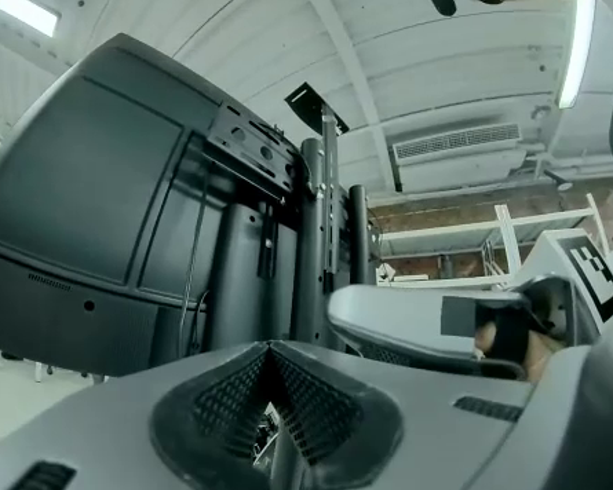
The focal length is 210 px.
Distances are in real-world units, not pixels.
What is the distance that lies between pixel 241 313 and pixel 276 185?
0.24m

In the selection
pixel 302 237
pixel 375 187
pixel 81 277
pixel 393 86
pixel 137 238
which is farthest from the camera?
pixel 375 187

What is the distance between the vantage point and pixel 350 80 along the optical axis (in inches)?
58.02

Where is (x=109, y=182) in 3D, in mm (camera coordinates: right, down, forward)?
(-284, -95, 214)

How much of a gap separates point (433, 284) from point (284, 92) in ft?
6.55

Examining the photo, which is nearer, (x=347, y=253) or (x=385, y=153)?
(x=347, y=253)

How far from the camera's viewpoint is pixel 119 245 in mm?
214

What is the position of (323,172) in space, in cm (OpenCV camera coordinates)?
(3.7, -15.0, 42.5)

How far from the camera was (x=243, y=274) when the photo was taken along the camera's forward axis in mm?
335

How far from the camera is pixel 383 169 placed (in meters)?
2.35

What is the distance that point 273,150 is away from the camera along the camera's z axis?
0.40 metres

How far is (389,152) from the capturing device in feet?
7.17

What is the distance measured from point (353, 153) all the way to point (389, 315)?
2462mm

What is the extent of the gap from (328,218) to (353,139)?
195.6 cm

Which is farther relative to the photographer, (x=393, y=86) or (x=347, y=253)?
(x=393, y=86)

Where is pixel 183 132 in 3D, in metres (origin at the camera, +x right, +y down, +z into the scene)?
(-0.232, -0.225, 0.331)

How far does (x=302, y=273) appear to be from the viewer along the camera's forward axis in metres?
0.34

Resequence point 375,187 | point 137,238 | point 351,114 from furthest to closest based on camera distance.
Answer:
1. point 375,187
2. point 351,114
3. point 137,238

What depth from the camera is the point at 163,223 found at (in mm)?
273

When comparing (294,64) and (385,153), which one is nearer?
(294,64)

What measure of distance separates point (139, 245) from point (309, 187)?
1.009ft

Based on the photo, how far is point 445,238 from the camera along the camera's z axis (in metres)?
1.82

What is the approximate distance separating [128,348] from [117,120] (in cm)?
36.6
